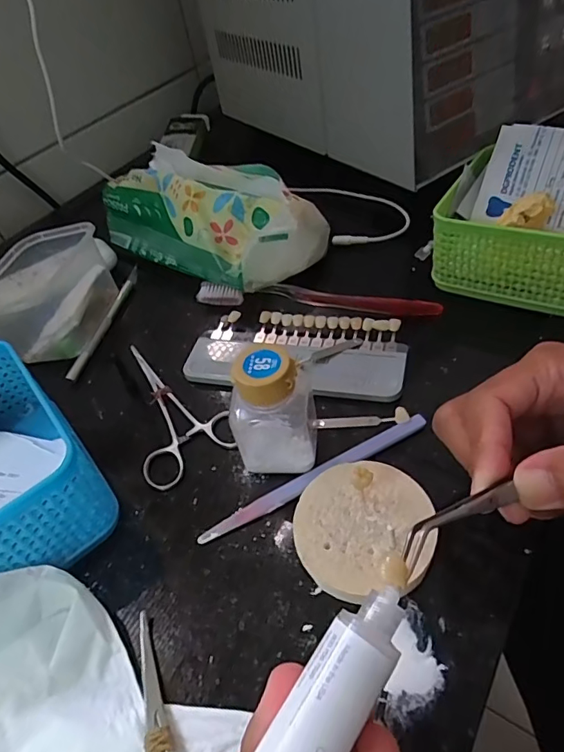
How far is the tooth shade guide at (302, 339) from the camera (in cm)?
33.2
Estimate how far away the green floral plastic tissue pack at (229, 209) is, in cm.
42.8
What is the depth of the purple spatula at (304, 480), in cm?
26.7
